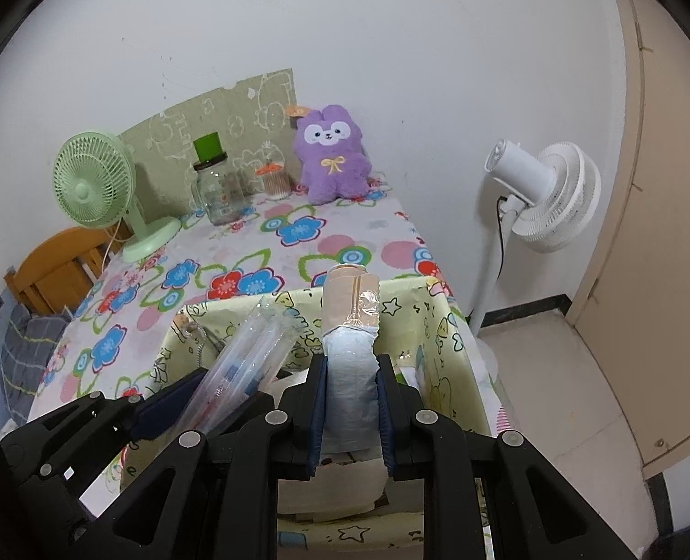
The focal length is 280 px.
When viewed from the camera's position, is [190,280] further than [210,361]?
Yes

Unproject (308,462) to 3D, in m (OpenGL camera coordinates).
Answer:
(-0.010, -0.049, -0.064)

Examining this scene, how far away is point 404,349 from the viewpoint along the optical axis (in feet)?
0.71

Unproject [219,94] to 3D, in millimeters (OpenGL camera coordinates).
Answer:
(-279, 416, -483)

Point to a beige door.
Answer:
[664, 208]

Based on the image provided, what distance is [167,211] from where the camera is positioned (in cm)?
63.6

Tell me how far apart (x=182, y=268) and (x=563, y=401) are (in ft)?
4.14

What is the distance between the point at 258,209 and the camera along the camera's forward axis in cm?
56.7

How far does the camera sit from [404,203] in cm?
70.9

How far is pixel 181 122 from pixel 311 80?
31.6 centimetres

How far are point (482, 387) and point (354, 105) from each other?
614 mm

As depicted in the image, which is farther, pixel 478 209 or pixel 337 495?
pixel 478 209

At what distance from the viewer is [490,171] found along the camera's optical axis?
524 mm

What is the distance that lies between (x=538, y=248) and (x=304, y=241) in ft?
1.69

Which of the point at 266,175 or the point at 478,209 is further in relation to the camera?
the point at 478,209

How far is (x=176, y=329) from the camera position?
179 mm

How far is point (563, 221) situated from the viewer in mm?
430

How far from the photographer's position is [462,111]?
0.56 m

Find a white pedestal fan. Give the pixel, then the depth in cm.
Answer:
(544, 194), 48.5 cm

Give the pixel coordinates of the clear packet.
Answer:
[246, 363]
